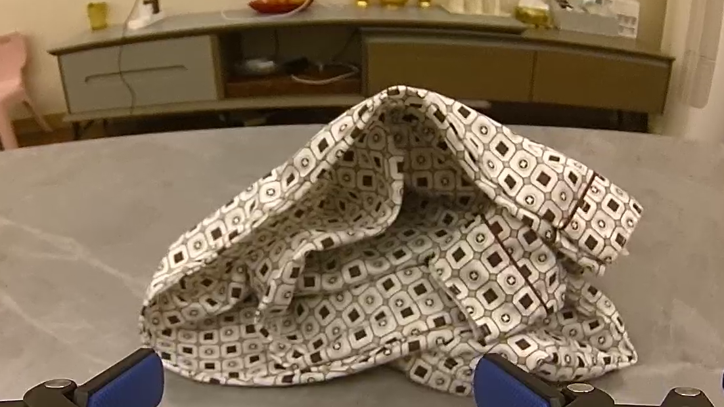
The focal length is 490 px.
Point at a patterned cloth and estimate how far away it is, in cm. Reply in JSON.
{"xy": [420, 239], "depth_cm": 29.7}
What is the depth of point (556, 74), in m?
1.493
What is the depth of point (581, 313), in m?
0.288
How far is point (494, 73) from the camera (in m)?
1.516
